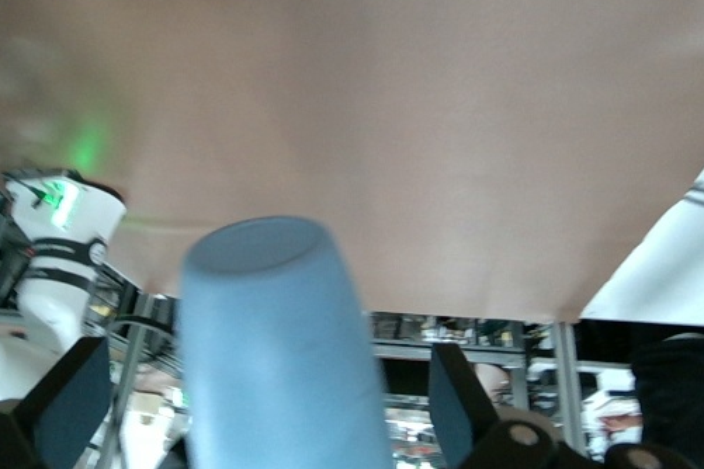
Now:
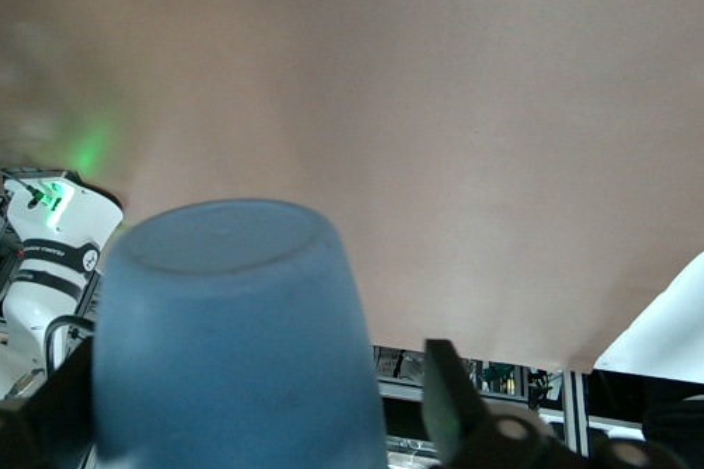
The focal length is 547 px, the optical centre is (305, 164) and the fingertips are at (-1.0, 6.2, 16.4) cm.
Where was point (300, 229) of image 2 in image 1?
[308, 235]
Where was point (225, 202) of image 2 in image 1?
[255, 220]
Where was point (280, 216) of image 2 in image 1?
[293, 228]
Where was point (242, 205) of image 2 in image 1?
[267, 222]
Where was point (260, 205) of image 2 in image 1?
[279, 221]
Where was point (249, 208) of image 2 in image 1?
[272, 223]
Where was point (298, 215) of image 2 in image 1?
[307, 226]
